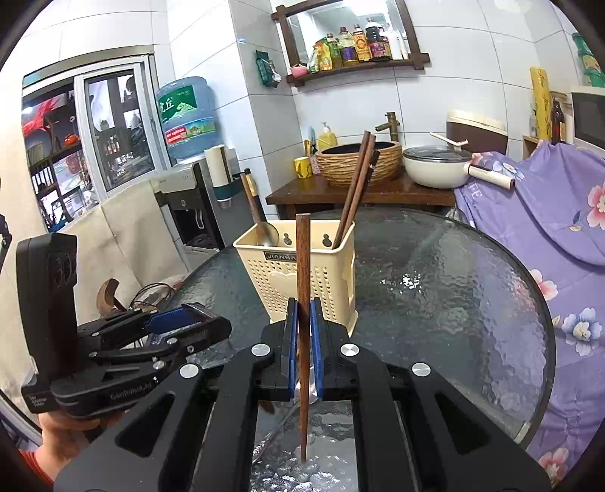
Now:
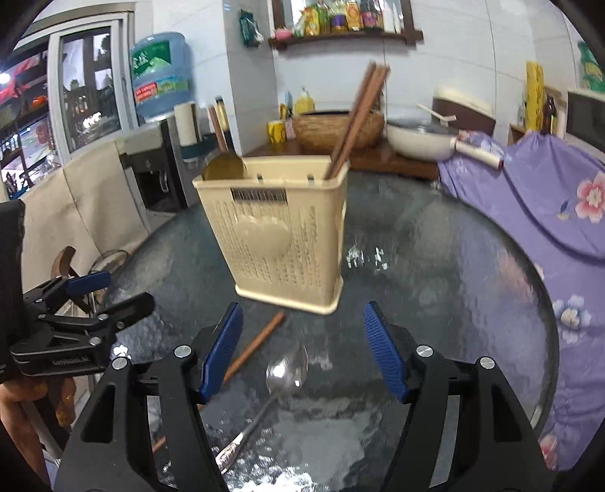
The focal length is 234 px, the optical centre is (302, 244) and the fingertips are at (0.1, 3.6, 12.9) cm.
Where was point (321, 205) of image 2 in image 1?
[331, 264]
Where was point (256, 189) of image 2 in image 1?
[283, 252]
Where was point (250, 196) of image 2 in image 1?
[278, 257]
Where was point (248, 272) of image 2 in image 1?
[279, 309]
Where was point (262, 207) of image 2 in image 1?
[288, 265]
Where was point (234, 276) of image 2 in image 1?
[268, 312]
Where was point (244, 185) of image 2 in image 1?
[274, 248]
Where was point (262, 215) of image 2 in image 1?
[288, 270]
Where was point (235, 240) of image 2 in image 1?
[268, 287]
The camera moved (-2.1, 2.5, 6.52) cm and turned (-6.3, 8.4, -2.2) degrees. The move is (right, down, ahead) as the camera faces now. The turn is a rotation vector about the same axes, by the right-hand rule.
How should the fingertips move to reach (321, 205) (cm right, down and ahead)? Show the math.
Match in image 1: (331, 264)
Lens distortion: small
Corrected for the turn = (331, 264) rotated by (6.3, -8.4, 2.2) degrees = (296, 239)
Parallax in y = 239 - 205 = 34 px
Pixels from centre = 239 - 244 = -5 px
Depth = (focal length · move down - pixels from centre · move ahead) / parallax = (234 · 2.5 - (-5) · 6.52) / 34 = (585 - (-32.6)) / 34 = 617.6 / 34 = 18.2 cm
Right of the camera = (x - centre x) · depth / focal length = (321 - 302) · 18.2 / 234 = 1.5 cm
Down from the camera = (y - centre y) · depth / focal length = (205 - 244) · 18.2 / 234 = -3.0 cm
Offset = (right, down, depth) - fingertips = (1.5, -3.0, 18.2) - (0.1, 3.6, 12.9) = (1.4, -6.6, 5.3) cm
Would the fingertips close on that exact spot? no
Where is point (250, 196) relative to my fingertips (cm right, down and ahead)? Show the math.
Match in image 1: (278, 257)
Lens distortion: small
Corrected for the turn = (278, 257) rotated by (6.3, -8.4, 2.2) degrees = (243, 230)
Parallax in y = 230 - 196 = 34 px
Pixels from centre = 230 - 244 = -14 px
Depth = (focal length · move down - pixels from centre · move ahead) / parallax = (234 · 2.5 - (-14) · 6.52) / 34 = (585 - (-91.28)) / 34 = 676.28 / 34 = 19.9 cm
Right of the camera ≈ -4.6 cm
Down from the camera ≈ -4.2 cm
Offset = (right, down, depth) - fingertips = (-4.6, -4.2, 19.9) - (0.1, 3.6, 12.9) = (-4.7, -7.8, 7.0) cm
Would the fingertips close on that exact spot? no
